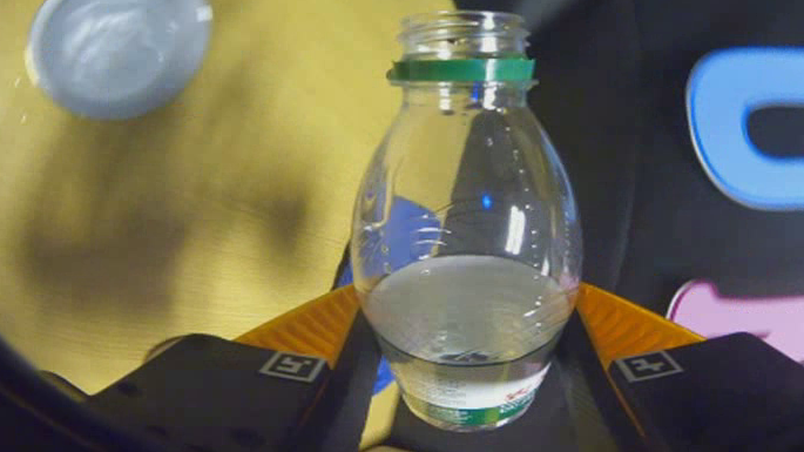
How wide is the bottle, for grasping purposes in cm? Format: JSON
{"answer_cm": 5.8}
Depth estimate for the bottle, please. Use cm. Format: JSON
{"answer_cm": 8.7}
